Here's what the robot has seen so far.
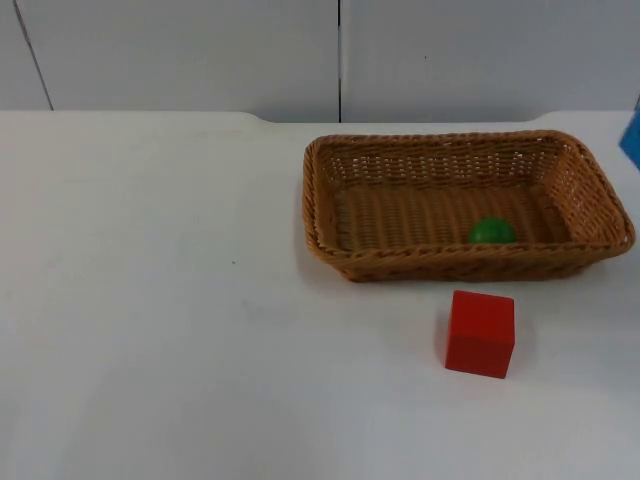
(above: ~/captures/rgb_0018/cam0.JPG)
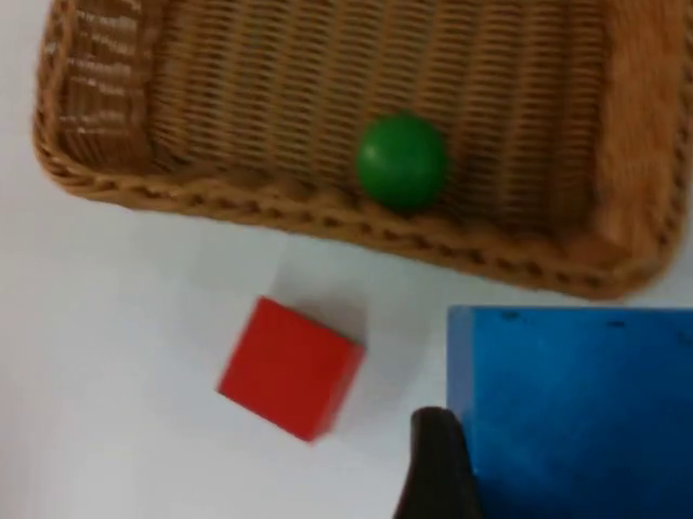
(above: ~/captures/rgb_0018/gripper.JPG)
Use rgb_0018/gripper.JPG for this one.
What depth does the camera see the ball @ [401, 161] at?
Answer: 30 cm
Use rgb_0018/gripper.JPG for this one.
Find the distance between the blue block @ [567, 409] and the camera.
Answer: 10 cm
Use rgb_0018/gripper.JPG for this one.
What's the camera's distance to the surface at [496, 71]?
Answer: 34 cm
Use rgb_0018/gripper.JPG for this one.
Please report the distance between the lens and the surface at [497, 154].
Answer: 33 cm
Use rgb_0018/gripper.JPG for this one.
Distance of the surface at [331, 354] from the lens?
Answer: 29 cm
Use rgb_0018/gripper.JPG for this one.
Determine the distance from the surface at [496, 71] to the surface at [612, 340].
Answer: 26 cm
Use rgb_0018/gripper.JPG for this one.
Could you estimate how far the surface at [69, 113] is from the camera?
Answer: 32 cm
